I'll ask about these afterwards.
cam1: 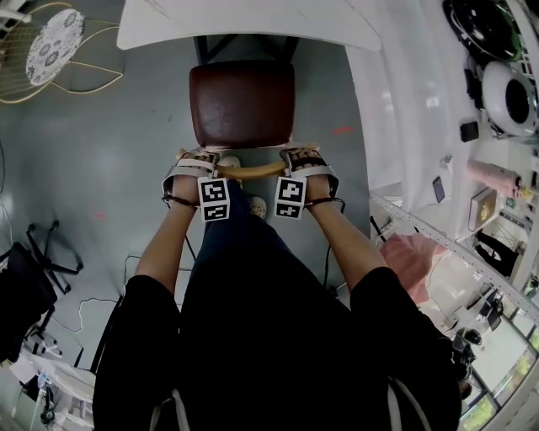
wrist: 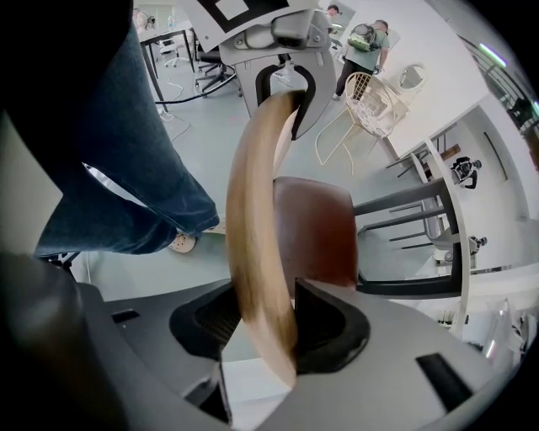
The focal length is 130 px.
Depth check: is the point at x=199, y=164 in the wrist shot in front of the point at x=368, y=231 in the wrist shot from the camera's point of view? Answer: Yes.
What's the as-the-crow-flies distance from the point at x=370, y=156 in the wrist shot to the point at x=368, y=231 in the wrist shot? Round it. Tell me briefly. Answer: Somewhere around 104 cm.
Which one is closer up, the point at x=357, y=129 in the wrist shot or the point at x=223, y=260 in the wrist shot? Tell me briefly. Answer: The point at x=223, y=260 in the wrist shot sits closer.
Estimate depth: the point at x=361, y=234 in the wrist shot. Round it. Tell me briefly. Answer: About 92 cm.
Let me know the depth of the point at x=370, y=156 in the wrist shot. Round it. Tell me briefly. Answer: The depth is 128 cm.
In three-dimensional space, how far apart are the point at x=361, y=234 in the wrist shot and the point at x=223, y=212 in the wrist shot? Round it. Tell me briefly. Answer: It's about 108 cm.
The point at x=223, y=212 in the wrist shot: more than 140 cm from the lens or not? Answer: No.
